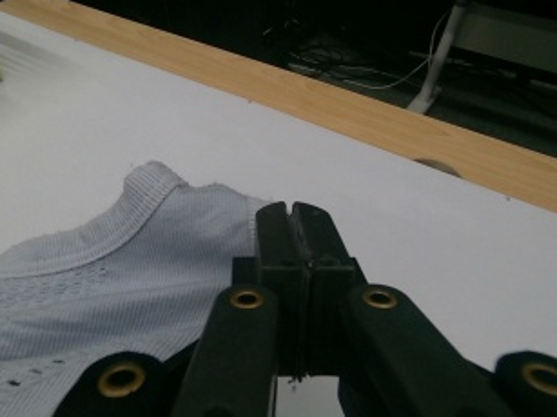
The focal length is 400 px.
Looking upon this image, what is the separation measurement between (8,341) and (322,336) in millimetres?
146

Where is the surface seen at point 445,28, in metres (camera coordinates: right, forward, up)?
(0.597, 1.449, 0.649)

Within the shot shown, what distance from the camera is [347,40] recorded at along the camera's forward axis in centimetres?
184.4

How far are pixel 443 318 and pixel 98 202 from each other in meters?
0.203

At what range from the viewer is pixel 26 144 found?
0.871 ft

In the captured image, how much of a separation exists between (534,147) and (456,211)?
1511 mm

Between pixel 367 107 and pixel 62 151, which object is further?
pixel 367 107

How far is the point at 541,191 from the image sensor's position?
0.995ft

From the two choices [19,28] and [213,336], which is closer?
[213,336]

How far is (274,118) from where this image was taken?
30.9 cm

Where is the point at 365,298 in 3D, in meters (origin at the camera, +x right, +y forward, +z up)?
(0.016, 0.072, -0.016)

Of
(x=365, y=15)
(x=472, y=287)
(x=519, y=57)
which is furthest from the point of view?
(x=365, y=15)

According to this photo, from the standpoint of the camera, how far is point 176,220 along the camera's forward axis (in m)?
0.176

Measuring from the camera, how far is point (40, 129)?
277 mm

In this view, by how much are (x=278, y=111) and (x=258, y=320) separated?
0.268 meters

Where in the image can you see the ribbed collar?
(144, 205)

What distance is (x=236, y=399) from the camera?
4.9cm

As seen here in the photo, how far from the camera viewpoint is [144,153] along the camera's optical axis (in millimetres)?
269
